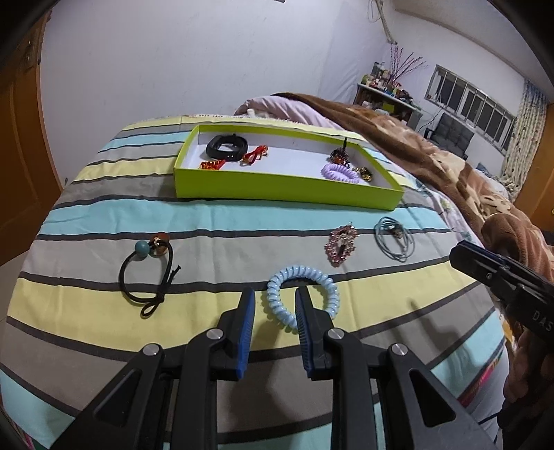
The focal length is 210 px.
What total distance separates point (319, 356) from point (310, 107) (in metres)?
0.765

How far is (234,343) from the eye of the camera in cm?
7.1

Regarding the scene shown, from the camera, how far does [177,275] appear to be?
143 millimetres

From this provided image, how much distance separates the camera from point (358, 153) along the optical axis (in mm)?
333

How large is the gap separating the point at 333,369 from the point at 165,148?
0.335m

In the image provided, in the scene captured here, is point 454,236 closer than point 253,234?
No

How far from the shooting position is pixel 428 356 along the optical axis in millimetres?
122

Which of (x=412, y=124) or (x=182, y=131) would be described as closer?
(x=182, y=131)

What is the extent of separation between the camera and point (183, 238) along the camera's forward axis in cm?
16.7

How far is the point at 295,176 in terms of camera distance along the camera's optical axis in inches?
7.85

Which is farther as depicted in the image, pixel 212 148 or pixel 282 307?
pixel 212 148

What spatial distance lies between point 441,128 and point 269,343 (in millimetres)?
2657

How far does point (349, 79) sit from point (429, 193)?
2.002 m

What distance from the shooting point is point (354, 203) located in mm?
238

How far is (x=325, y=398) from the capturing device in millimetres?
100

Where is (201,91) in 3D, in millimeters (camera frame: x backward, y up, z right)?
(-1001, 881, -435)

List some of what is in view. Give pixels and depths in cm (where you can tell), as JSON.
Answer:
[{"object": "black band", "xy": [226, 146]}, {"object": "lime green tray", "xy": [283, 189], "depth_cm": 21.0}, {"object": "light blue coil tie", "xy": [274, 294]}, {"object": "purple coil tie", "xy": [341, 173]}, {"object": "pink rhinestone clip", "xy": [341, 243], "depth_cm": 19.4}, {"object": "black bobble tie", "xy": [148, 273]}]

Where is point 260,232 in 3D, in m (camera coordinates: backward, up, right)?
(-0.188, 0.005, -0.012)
